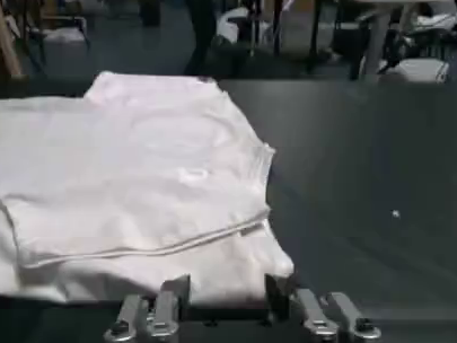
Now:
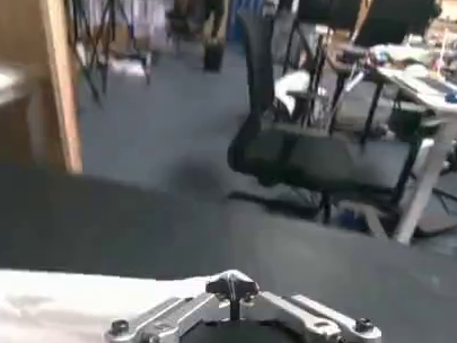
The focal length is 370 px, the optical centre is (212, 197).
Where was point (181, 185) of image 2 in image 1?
hidden
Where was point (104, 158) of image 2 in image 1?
hidden
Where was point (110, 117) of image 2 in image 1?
hidden
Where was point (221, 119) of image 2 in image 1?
[170, 69]
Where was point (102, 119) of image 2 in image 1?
hidden
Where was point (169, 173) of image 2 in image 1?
hidden
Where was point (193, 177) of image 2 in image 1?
hidden
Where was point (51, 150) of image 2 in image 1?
hidden
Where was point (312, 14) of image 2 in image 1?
out of view
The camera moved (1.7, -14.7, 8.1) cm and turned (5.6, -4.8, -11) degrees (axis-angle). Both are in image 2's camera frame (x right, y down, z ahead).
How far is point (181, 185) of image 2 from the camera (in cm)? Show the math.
Same point in image 1: hidden, so can't triangulate
Depth by eye ~ 235.3 cm
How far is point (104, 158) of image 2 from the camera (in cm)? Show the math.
Same point in image 1: hidden, so can't triangulate
Depth by eye ~ 256.4 cm
